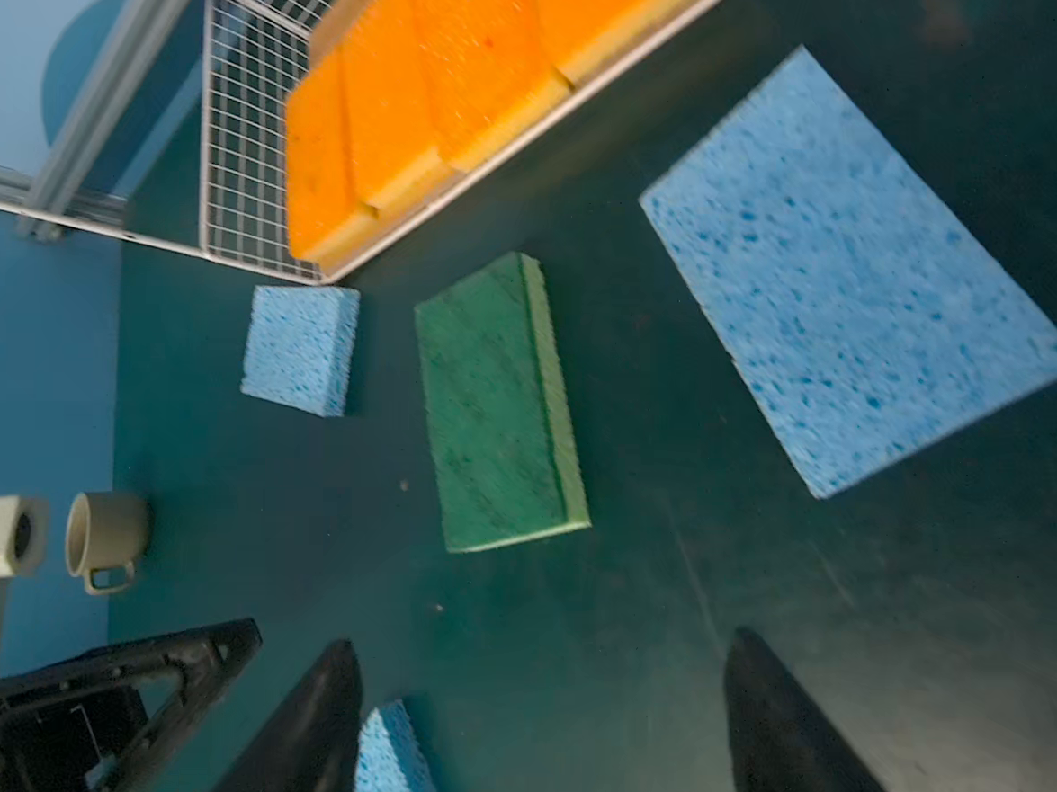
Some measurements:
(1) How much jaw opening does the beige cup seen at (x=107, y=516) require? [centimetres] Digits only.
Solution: 7.5
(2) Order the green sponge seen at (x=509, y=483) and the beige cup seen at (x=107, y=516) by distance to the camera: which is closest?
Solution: green sponge
